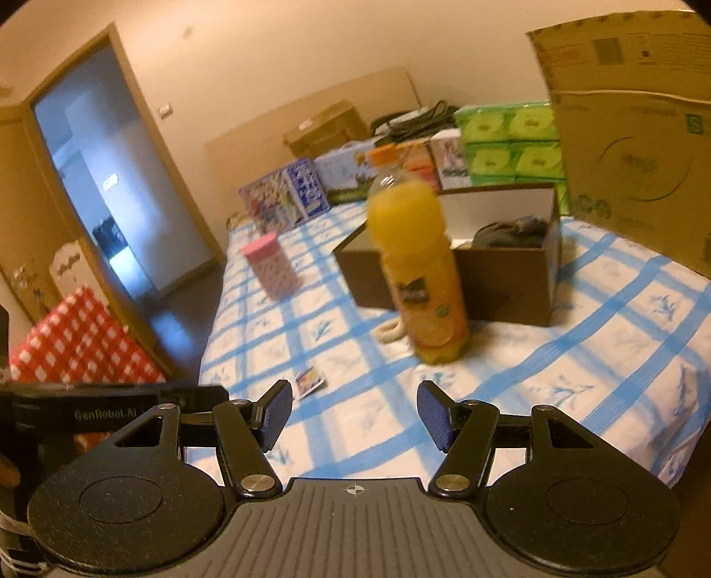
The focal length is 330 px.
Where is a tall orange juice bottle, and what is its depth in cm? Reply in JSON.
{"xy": [405, 219], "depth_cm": 33.7}
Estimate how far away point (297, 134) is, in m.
1.621
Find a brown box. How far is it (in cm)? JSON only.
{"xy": [505, 283], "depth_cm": 39.7}
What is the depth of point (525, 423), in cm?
8.1
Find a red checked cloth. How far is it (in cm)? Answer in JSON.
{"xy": [80, 344], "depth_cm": 63.3}
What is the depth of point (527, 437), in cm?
7.9
